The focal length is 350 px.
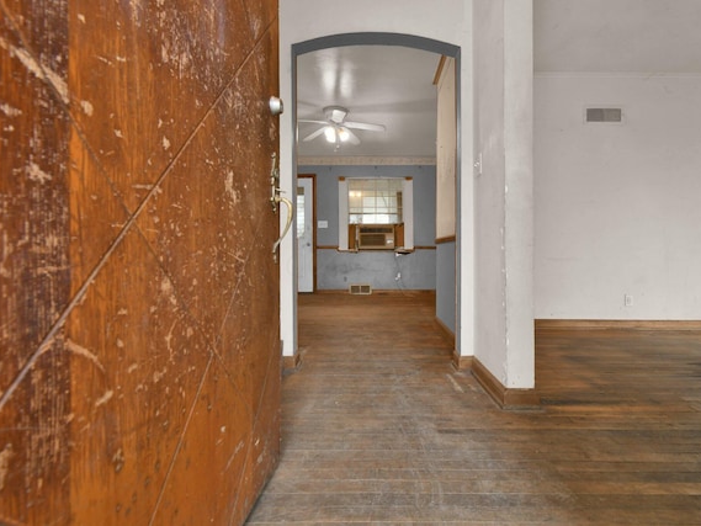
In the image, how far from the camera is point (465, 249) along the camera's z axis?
240cm

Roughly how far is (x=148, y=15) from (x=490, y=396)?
209 centimetres

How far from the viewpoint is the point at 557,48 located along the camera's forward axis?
3.19 meters

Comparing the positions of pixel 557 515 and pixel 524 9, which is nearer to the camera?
pixel 557 515

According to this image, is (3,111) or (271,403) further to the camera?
(271,403)

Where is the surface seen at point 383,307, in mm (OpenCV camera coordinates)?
(496, 650, 5071)

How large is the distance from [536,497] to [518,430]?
0.45 m

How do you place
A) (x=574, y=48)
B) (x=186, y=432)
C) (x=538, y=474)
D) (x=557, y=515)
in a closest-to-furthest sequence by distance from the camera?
(x=186, y=432), (x=557, y=515), (x=538, y=474), (x=574, y=48)

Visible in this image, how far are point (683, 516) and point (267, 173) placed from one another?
1711 millimetres

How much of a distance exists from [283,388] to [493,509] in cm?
131

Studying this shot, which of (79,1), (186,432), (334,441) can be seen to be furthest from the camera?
(334,441)

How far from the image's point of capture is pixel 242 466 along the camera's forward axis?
1.01m

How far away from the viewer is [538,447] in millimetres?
1410

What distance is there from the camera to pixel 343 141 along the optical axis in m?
4.97

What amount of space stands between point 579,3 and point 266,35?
2.77m

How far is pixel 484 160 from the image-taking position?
83.4 inches

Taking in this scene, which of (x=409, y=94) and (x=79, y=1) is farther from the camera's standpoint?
(x=409, y=94)

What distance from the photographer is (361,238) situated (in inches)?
274

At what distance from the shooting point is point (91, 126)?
0.51 m

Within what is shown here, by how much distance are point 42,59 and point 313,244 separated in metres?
6.49

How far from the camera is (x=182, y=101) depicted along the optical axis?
71 cm

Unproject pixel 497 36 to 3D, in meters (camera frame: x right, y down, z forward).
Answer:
(0.83, -1.28, 1.92)

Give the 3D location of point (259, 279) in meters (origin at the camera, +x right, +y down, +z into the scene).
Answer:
(-0.29, 0.05, 1.11)
